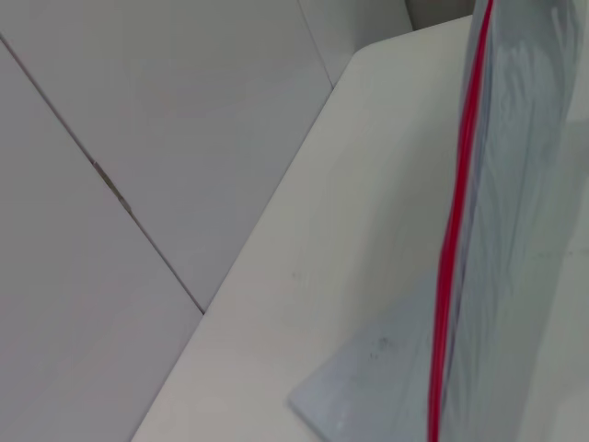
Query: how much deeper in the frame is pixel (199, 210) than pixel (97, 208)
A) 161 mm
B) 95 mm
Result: B) 95 mm
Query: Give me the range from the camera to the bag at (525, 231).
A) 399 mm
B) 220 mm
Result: A) 399 mm
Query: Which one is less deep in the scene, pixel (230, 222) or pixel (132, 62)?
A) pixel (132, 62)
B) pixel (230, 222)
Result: A) pixel (132, 62)
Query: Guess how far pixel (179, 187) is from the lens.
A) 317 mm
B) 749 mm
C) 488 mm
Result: C) 488 mm
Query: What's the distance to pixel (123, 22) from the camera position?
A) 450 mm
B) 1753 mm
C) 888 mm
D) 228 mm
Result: A) 450 mm
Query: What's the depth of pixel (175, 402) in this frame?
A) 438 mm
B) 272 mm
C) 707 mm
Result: A) 438 mm
